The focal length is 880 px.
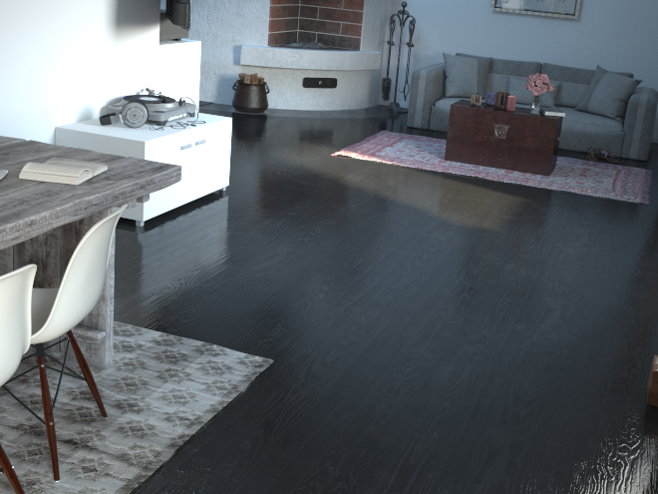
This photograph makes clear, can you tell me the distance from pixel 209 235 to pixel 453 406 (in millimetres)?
2223

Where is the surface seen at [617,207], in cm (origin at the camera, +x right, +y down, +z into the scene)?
(216, -30, 654)

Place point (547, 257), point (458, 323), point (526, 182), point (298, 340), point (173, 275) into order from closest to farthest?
1. point (298, 340)
2. point (458, 323)
3. point (173, 275)
4. point (547, 257)
5. point (526, 182)

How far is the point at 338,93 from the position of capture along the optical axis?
9.84 m

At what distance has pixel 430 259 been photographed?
4.99 m

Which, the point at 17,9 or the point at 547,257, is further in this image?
the point at 547,257

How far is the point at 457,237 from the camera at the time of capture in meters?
5.47

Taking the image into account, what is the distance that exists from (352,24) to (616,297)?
6021 millimetres

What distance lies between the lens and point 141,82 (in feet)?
19.5

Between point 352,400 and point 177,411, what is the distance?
25.3 inches

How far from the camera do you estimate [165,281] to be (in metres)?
4.35

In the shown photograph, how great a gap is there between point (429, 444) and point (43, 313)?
1352mm

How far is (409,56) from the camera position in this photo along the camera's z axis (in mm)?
9861

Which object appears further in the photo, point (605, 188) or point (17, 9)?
point (605, 188)

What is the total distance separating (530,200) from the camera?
6539 mm

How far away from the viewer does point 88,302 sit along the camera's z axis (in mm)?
2689

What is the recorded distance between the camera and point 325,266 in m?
4.74

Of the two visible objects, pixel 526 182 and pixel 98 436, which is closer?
pixel 98 436

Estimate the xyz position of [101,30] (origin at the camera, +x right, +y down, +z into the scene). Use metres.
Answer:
(-1.40, -1.33, 5.42)

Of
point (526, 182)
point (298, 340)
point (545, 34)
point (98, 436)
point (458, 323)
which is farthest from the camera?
point (545, 34)

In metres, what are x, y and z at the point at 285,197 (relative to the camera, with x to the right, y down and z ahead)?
(-0.30, -0.34, 6.06)

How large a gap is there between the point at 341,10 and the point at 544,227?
4885 mm

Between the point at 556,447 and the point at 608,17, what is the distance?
7353 mm
